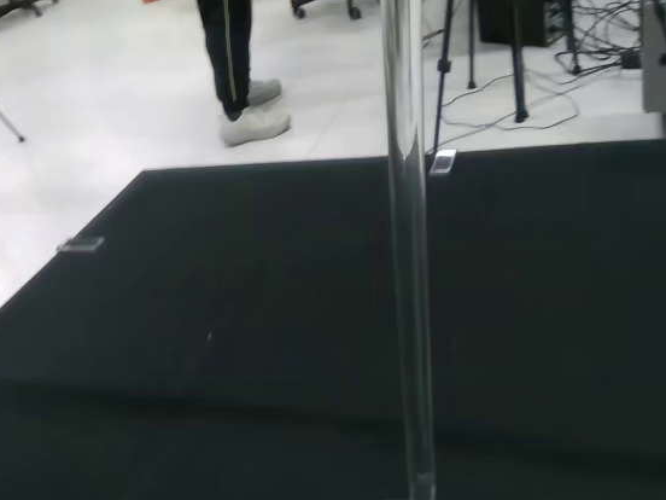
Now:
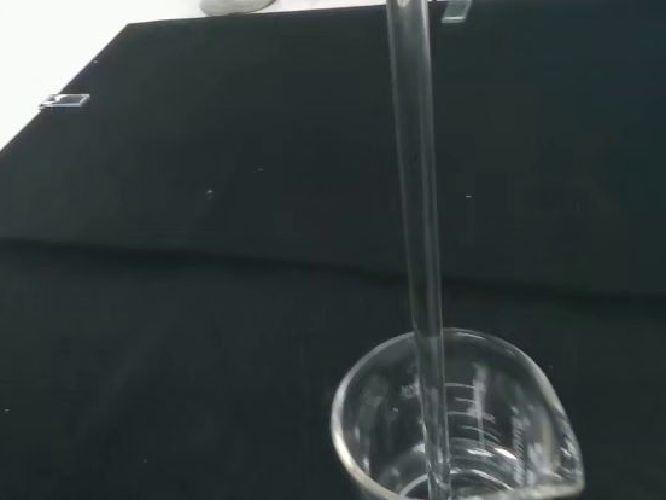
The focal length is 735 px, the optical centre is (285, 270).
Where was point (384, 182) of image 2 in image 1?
[372, 331]
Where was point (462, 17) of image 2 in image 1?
[448, 170]
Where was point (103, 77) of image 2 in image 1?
[117, 223]
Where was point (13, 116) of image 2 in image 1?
[38, 237]
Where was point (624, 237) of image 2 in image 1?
[597, 393]
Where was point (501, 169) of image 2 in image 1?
[482, 321]
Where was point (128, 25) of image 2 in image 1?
[142, 172]
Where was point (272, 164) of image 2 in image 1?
[268, 311]
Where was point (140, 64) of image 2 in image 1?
[151, 210]
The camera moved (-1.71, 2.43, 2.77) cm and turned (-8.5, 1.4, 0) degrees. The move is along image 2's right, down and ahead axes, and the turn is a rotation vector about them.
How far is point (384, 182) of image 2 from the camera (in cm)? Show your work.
In image 1: (372, 331)
Lens distortion: small
With the camera's turn undone = (372, 331) rotated by (8.5, -1.4, 0) degrees = (354, 222)
Disparity in y = 222 - 182 = 40 px
Pixels from centre = 222 - 270 = -48 px
Depth = (focal length × move down - pixels from centre × move ahead) / disparity = (735 × 2.43 - (-48) × 2.77) / 40 = (1786.05 - (-132.96)) / 40 = 1919.01 / 40 = 48.0 cm
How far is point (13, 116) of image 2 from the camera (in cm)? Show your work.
In image 1: (38, 237)
Lens distortion: small
With the camera's turn undone = (38, 237) rotated by (8.5, -1.4, 0) degrees = (13, 125)
Disparity in y = 125 - 116 = 9 px, too small to triangulate
Depth ≈ 247.8 cm
